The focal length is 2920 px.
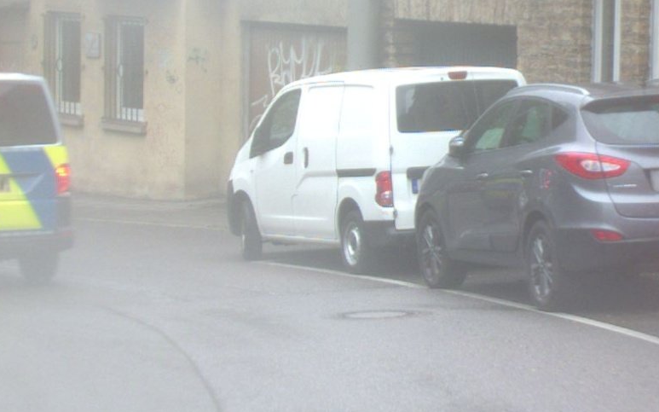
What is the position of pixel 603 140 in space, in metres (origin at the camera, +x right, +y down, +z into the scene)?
(2.00, -0.48, 21.28)

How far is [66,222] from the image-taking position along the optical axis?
25.8 meters

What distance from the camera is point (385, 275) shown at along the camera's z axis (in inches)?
1004

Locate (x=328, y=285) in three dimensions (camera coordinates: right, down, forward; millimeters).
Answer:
(-4, 660, 24604)

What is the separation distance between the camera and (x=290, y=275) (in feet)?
84.5

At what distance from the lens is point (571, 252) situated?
21.4 metres

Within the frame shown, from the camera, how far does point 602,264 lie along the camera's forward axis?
21.2 meters

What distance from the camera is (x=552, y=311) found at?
69.9 ft

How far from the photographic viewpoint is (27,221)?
25611mm

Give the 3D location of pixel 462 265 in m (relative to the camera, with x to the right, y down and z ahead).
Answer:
(1.10, 0.49, 24.10)

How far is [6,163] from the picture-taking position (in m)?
25.4

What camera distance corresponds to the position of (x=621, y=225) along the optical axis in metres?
20.9
